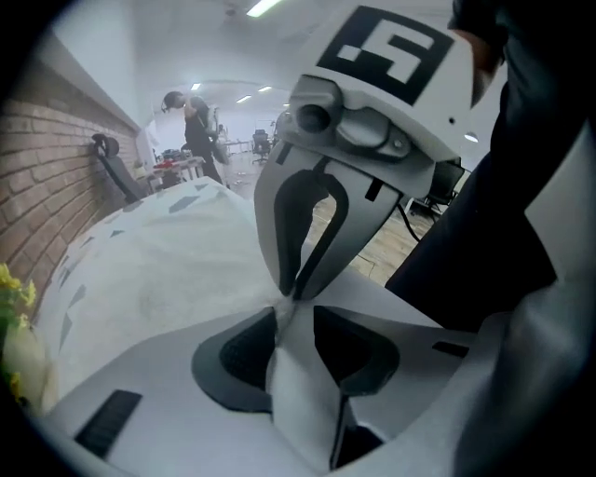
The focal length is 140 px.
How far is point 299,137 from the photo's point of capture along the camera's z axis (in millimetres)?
94

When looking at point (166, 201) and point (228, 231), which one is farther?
point (166, 201)

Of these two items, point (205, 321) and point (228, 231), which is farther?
point (228, 231)

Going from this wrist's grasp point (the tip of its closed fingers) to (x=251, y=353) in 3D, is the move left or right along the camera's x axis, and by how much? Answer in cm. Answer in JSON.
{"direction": "left", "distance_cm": 2.7}

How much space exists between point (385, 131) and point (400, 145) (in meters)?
0.01

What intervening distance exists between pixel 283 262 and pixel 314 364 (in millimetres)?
81

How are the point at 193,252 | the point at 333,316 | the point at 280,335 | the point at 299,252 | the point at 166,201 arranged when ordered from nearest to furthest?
the point at 333,316, the point at 280,335, the point at 299,252, the point at 193,252, the point at 166,201

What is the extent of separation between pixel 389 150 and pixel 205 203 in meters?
0.32

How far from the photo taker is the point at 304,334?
0.10m

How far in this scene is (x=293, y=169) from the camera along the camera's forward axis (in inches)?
4.04

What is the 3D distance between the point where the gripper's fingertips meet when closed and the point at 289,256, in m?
0.04

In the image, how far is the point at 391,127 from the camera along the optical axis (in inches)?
2.57

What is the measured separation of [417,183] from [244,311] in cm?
16.6

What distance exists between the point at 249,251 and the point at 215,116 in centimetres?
212.6

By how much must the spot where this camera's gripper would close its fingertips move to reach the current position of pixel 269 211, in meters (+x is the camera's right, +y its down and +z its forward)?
(-0.028, -0.076, 0.001)

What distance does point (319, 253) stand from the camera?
0.11m

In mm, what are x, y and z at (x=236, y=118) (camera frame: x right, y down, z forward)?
(-1669, -3458, 3127)

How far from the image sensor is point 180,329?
8.6 centimetres

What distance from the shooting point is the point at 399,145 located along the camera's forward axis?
6.8 cm

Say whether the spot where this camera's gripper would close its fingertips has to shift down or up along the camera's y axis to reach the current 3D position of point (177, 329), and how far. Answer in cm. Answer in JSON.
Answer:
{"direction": "down", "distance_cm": 2.3}

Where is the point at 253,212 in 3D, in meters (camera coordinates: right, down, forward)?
(-0.069, -0.044, 0.232)

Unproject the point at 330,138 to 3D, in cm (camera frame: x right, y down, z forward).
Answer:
(2.5, -7.0, 8.4)

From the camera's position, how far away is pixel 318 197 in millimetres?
131

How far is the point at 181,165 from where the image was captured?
105.6 cm

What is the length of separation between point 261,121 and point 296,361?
4.88m

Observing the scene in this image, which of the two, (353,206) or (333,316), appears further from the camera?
(353,206)

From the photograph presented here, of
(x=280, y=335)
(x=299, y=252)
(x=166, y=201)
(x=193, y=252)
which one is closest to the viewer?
(x=280, y=335)
